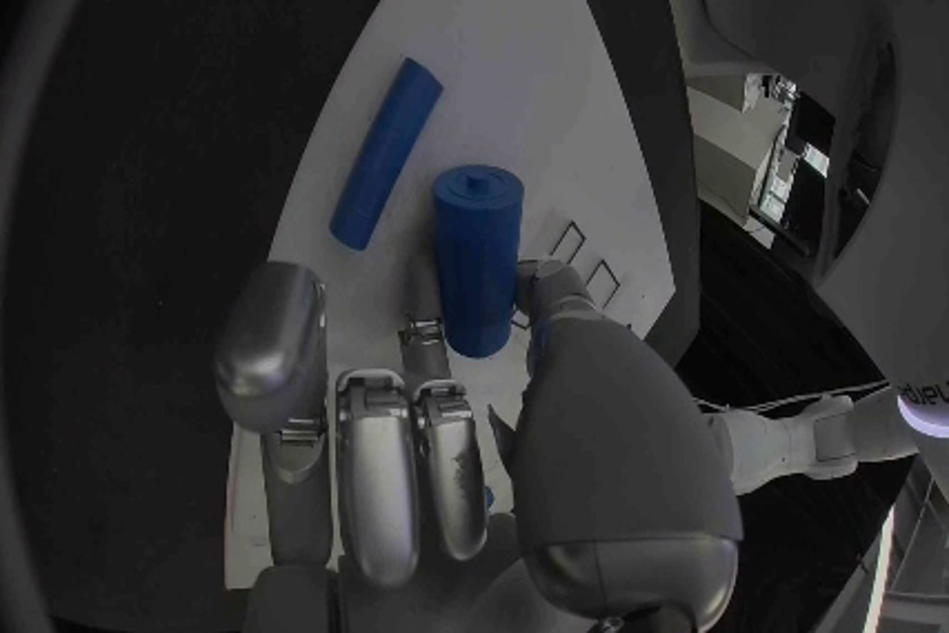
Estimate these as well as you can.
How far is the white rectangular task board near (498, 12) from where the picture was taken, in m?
0.082 metres
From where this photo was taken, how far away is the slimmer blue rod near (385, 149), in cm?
7.7 centimetres
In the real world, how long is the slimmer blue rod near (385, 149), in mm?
50 millimetres
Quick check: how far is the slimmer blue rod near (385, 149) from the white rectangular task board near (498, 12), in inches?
2.4 inches
